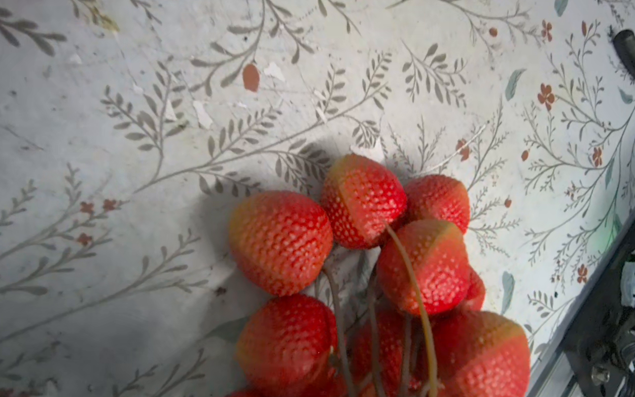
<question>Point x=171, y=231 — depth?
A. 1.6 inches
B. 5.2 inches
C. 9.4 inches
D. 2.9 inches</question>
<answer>B</answer>
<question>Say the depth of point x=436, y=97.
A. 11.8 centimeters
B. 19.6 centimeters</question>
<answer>B</answer>
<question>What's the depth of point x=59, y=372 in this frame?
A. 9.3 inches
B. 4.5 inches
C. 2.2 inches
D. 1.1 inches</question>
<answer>B</answer>
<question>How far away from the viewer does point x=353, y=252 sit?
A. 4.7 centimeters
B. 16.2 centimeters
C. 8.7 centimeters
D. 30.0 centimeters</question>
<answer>B</answer>
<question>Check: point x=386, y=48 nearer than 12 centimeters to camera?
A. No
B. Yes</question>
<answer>A</answer>
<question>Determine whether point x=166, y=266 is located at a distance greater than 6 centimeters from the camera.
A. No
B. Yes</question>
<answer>B</answer>
